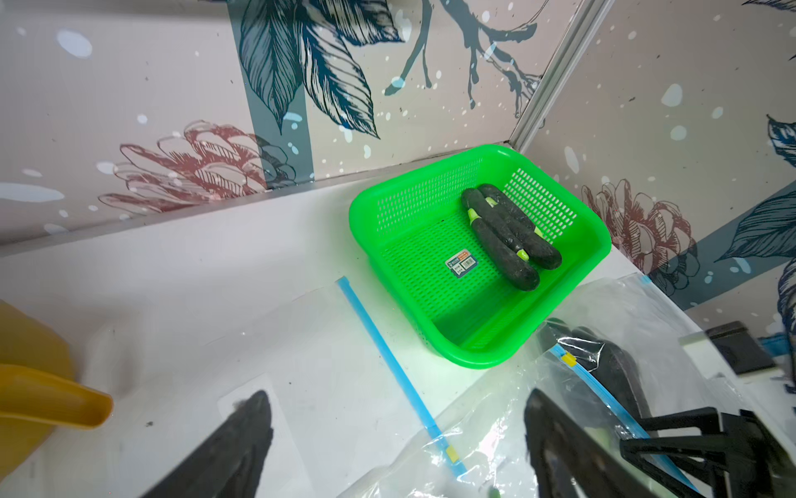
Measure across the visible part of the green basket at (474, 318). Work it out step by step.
Real size ≈ 26.3 cm
Edges: (400, 175), (548, 314)
Size in the image = √((548 - 400)² + (314 - 175)²) = 203 px
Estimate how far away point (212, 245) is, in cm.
40.8
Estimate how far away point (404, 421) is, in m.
0.33
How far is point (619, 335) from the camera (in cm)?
44.6
